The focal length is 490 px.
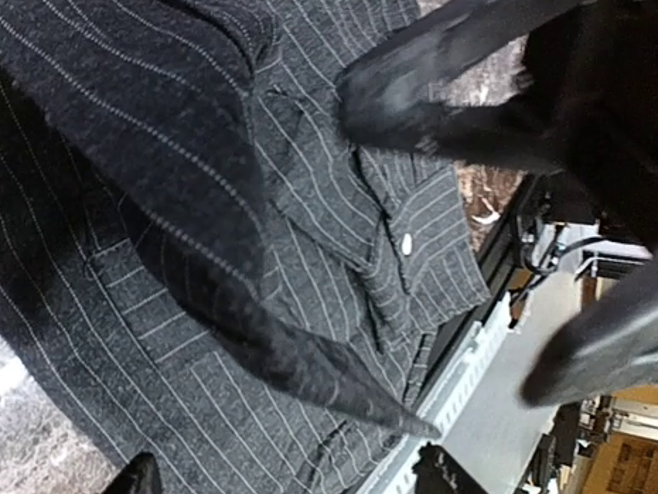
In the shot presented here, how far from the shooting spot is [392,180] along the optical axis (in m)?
0.247

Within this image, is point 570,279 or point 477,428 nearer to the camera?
point 477,428

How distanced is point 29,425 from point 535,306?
0.536m

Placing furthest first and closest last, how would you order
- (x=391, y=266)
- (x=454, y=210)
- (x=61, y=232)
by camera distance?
(x=454, y=210)
(x=391, y=266)
(x=61, y=232)

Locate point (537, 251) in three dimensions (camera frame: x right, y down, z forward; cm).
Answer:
(22.5, 0.7, 49.4)

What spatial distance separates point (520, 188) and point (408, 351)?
0.786 ft

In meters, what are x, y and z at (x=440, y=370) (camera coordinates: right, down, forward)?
(0.087, 0.095, 0.363)

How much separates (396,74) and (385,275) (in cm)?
17.1

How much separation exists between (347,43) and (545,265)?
0.409 metres

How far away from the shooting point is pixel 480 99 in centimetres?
35.9

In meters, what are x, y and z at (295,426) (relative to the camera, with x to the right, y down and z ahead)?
(-0.015, 0.085, 0.220)

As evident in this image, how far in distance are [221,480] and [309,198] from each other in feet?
0.405

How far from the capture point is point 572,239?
0.577 metres

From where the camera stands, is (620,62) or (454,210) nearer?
(620,62)

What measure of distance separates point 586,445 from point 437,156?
4301 millimetres

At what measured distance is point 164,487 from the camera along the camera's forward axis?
0.076 meters

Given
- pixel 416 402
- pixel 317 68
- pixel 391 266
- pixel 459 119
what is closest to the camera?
pixel 459 119

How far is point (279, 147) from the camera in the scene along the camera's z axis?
186 millimetres

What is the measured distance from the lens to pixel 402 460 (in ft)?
1.087

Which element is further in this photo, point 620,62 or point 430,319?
point 430,319

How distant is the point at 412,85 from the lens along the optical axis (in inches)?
3.19

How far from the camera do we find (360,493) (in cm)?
29.8

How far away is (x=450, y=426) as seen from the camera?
0.390 meters
